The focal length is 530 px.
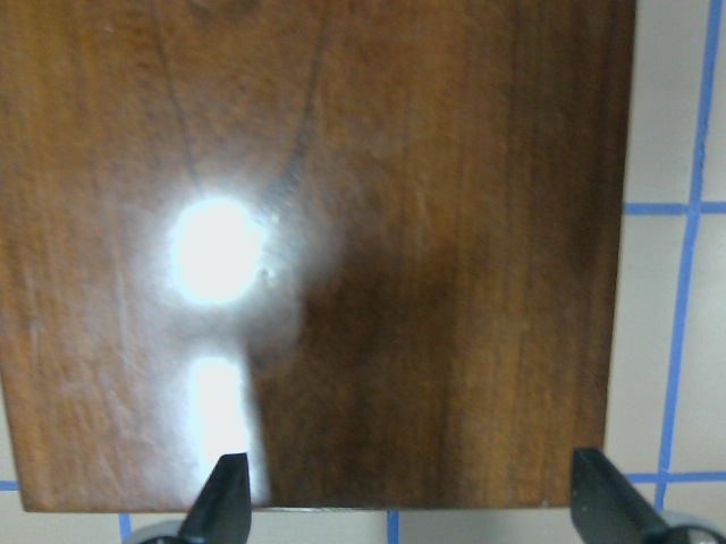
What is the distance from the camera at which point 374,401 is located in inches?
8.48

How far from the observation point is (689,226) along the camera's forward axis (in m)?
0.435

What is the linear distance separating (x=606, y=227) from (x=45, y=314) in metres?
0.218

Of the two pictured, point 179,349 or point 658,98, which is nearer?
point 179,349

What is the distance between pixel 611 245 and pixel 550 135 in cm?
4.8

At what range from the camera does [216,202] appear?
0.200m

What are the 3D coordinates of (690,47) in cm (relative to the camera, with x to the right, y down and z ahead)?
(23.8, -16.7, 39.5)

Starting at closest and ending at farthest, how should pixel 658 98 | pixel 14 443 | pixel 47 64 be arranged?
pixel 47 64 < pixel 14 443 < pixel 658 98

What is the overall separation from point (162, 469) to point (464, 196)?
16.6 centimetres

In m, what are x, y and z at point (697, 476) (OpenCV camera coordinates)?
(0.303, 0.193, 0.493)

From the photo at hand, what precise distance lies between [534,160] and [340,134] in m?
0.072

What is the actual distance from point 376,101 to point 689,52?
328 mm

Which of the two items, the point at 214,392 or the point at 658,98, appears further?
the point at 658,98

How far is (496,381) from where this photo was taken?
0.214m

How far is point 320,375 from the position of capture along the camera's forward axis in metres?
0.213

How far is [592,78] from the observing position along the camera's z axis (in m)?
0.191

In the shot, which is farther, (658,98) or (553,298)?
(658,98)

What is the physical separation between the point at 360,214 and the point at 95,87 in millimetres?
106

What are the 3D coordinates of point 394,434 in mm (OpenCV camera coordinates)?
(9, 68, 218)

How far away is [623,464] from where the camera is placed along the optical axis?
1.634 ft

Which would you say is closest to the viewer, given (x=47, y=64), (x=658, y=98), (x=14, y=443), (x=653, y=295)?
(x=47, y=64)

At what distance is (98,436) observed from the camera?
8.51 inches

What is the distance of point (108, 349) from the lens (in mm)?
209
